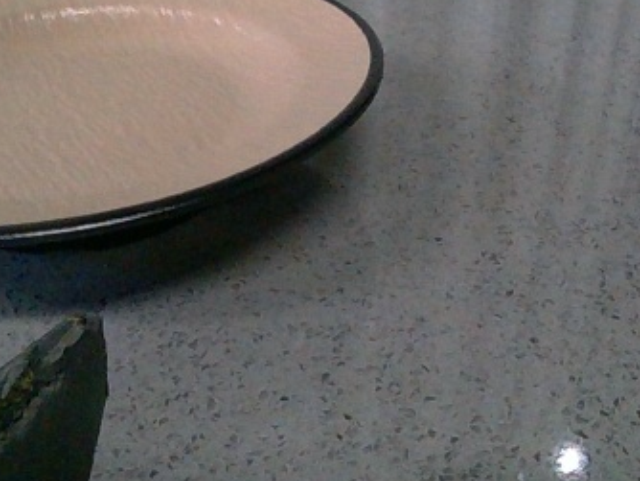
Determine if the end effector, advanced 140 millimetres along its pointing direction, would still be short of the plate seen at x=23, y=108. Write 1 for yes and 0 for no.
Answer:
1
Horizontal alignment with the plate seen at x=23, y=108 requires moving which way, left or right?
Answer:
left
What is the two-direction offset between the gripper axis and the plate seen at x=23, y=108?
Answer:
left: 133 millimetres, down: 62 millimetres
